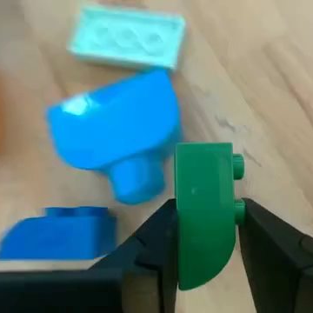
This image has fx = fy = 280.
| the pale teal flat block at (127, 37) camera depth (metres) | 0.164 |
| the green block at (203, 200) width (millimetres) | 22 |
